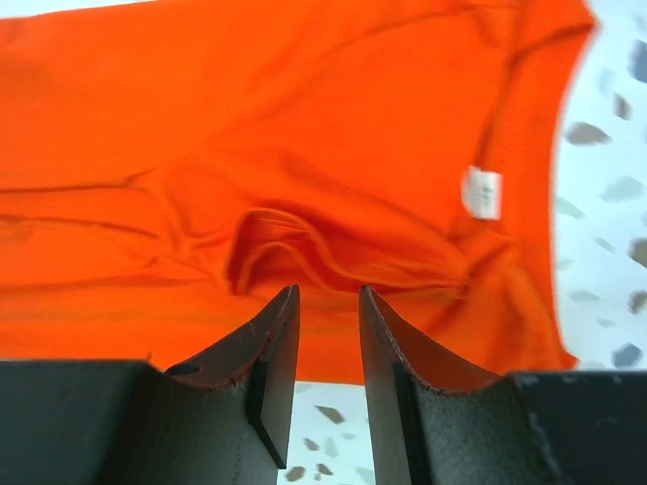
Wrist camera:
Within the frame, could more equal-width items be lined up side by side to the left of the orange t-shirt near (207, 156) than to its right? No
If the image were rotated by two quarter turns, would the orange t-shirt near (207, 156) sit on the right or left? Right
